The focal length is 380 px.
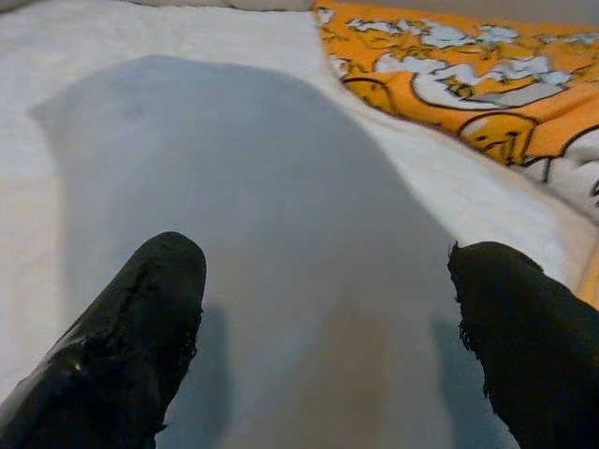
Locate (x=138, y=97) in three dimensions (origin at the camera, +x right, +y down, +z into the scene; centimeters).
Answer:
(-10.1, -7.8, 24.0)

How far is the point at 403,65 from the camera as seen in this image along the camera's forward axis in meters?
0.712

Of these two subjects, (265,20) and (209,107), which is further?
(265,20)

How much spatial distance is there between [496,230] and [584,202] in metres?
0.110

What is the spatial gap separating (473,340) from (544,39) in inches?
45.27

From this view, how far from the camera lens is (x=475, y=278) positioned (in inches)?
3.61

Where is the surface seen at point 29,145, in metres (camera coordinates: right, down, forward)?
(-0.316, -0.091, 0.449)

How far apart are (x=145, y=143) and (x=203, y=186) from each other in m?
0.050

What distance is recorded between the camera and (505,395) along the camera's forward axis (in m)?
0.077

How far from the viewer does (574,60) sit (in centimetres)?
81.9

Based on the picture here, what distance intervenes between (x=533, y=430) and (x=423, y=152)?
469 millimetres

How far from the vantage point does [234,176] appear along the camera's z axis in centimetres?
18.8

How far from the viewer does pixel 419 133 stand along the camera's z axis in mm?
541

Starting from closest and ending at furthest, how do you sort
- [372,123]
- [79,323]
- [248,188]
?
[79,323]
[248,188]
[372,123]

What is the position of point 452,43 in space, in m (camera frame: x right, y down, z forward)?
(0.349, -0.406, 0.865)

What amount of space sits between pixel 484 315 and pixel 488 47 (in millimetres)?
955

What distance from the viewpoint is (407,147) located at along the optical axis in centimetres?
51.0

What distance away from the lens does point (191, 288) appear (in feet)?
0.293

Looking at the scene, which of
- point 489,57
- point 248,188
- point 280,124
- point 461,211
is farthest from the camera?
point 489,57

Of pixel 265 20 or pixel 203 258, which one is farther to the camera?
pixel 265 20

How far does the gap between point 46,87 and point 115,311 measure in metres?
0.644

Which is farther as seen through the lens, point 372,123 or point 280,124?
point 372,123

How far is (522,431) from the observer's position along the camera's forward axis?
0.236ft
